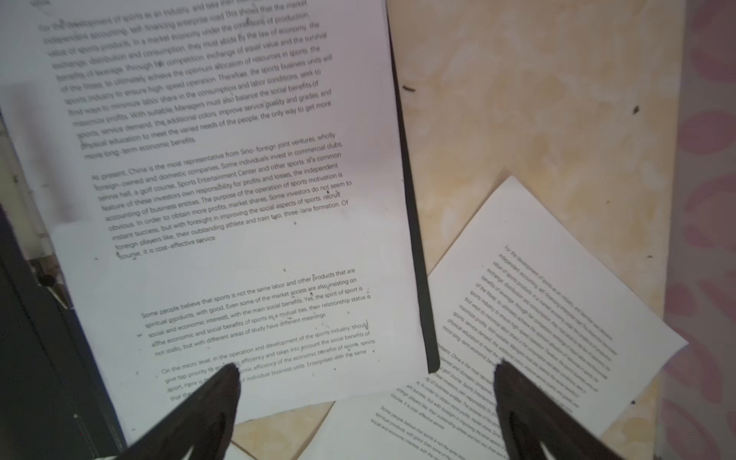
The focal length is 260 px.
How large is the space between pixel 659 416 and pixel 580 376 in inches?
4.02

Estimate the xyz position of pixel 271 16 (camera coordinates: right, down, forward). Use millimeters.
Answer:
(-53, -113, 144)

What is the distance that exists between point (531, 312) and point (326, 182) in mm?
176

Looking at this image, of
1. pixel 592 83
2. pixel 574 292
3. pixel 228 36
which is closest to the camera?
pixel 228 36

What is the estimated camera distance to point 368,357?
0.616ft

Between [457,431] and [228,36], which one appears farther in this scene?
[457,431]

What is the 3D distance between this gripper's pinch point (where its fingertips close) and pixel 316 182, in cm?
10.8

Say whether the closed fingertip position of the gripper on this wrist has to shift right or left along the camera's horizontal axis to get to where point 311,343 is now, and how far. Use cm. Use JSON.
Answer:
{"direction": "left", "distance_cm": 3.7}

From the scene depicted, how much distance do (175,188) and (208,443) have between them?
0.13m

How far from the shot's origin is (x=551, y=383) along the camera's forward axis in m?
0.21

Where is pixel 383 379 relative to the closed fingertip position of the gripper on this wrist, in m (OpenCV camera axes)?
(0.014, 0.053, 0.098)

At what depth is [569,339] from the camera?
203 millimetres

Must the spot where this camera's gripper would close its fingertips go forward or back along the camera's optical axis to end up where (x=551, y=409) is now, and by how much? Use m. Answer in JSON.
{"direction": "back", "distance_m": 0.024}

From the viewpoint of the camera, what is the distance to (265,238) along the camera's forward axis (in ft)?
0.54

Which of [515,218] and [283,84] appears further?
[515,218]

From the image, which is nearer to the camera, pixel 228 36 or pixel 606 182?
pixel 228 36

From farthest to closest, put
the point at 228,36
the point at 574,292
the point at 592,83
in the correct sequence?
the point at 574,292 → the point at 592,83 → the point at 228,36

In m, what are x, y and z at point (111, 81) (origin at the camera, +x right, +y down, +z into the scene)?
(-0.141, -0.078, 0.143)

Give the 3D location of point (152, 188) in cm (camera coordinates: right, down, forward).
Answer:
(-12.8, -2.4, 15.4)

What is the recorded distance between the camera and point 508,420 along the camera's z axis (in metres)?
0.08

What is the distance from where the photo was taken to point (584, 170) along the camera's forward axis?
17.8 cm

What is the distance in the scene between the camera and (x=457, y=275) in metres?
0.18

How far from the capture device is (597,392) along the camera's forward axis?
0.702 feet

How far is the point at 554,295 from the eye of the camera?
7.64 inches

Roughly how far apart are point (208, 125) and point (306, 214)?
0.07m

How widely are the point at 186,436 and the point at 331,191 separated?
125mm

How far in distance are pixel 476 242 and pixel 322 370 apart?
5.46 inches
